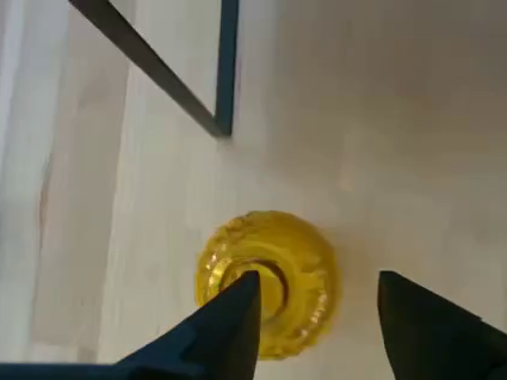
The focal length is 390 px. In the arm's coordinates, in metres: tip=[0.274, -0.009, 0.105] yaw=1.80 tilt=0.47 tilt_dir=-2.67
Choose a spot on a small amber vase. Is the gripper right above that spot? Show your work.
Small amber vase: at (267, 243)
Going straight down, the gripper lands at: (321, 281)
Gap right in the image: about -0.018 m
Gap up in the image: about 0.014 m
Image right, in the arm's axes = (cos(yaw), sin(yaw)) = (cos(1.80), sin(1.80)) = (-0.227, 0.974)
Image up, in the arm's axes = (-sin(yaw), cos(yaw)) = (-0.974, -0.227)
Move = gap right * image right + gap up * image up = -0.018 * (-0.227, 0.974) + 0.014 * (-0.974, -0.227) = (-0.010, -0.021) m
New position = tip + move = (0.274, -0.009) + (-0.010, -0.021) = (0.264, -0.030) m
Length of the move = sqrt((-0.010)^2 + (-0.021)^2) = 0.023 m
Lined up (within 0.02 m)? 0.023 >= 0.02, so no
